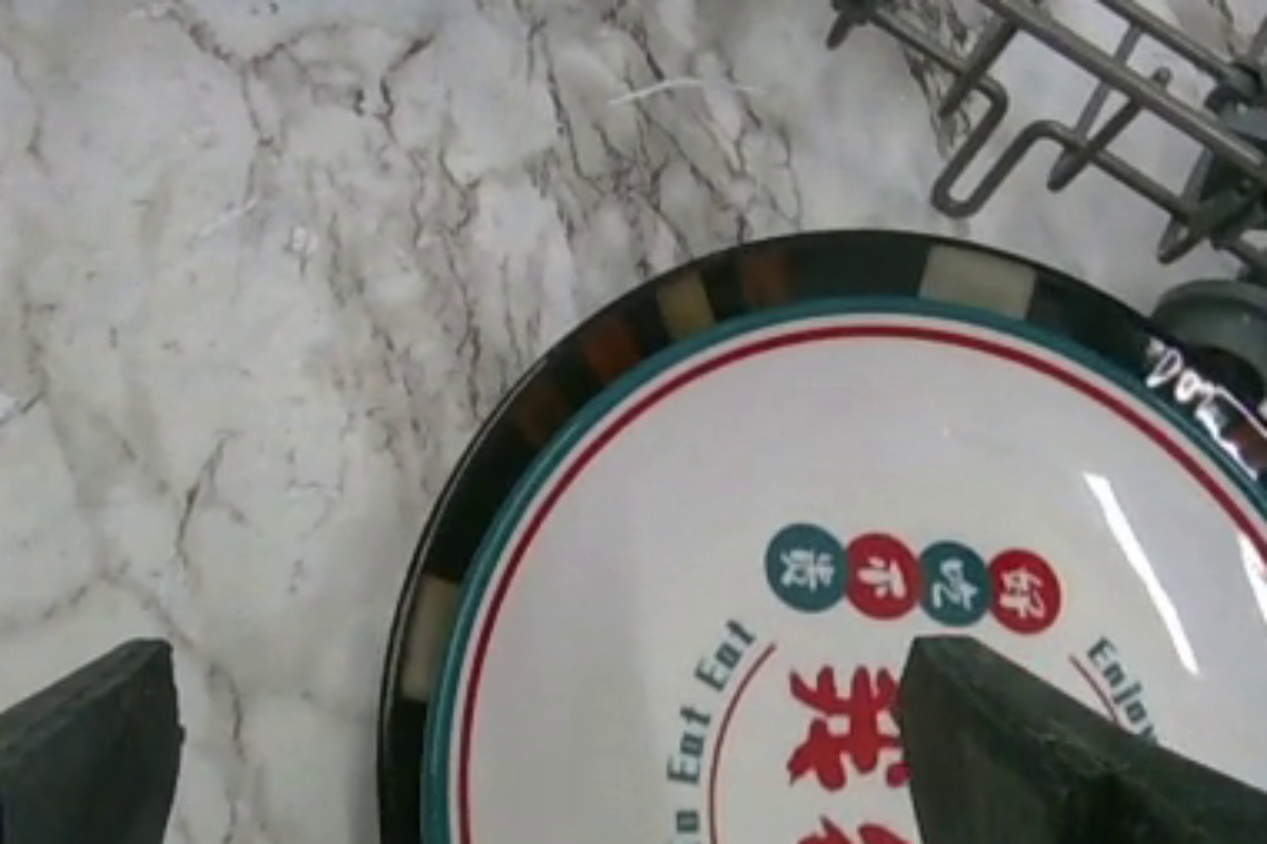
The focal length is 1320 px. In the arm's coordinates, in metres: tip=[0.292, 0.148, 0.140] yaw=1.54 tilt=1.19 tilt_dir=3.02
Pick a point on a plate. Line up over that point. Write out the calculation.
Plate: pixel (828, 445)
Going straight down, the gripper lands at: (456, 747)
Gap right in the picture ≈ 0.078 m
Gap up in the picture ≈ 0.064 m
Picture right, in the arm's axes = (cos(yaw), sin(yaw)) = (cos(1.54), sin(1.54)) = (0.031, 1.000)
Picture up, in the arm's axes = (-sin(yaw), cos(yaw)) = (-1.000, 0.031)
Move = gap right * picture right + gap up * picture up = 0.078 * (0.031, 1.000) + 0.064 * (-1.000, 0.031) = (-0.062, 0.080) m
Goal = tip + move = (0.292, 0.148) + (-0.062, 0.080) = (0.230, 0.228) m
Length of the move = sqrt((-0.062)^2 + 0.080^2) = 0.101 m
Lined up to begin with (within 0.02 m)? 0.101 >= 0.02, so no
